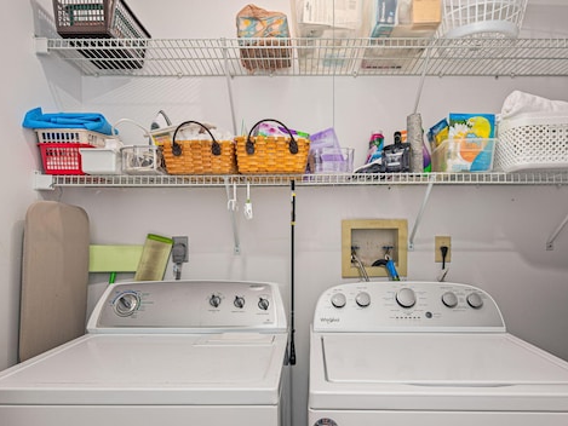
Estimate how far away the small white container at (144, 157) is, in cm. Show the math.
Edge pixels: (121, 159), (161, 159)
Actual size ~ 15.3 cm
Size in the image = 161 - 121 = 40 px
Focal length ~ 430 px
Distance = focal length * actual size / size in the image = 430 * 15.3 / 40 = 164.5 cm
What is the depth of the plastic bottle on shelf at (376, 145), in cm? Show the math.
Edge pixels: (378, 131), (373, 162)
Actual size ~ 13.1 cm
Size in the image = sqrt((378 - 373)**2 + (162 - 131)**2) = 31 px
Distance = focal length * actual size / size in the image = 430 * 13.1 / 31 = 181.7 cm
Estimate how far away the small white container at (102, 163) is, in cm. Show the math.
Edge pixels: (80, 161), (121, 160)
Actual size ~ 15.3 cm
Size in the image = sqrt((121 - 80)**2 + (161 - 160)**2) = 41 px
Distance = focal length * actual size / size in the image = 430 * 15.3 / 41 = 160.5 cm
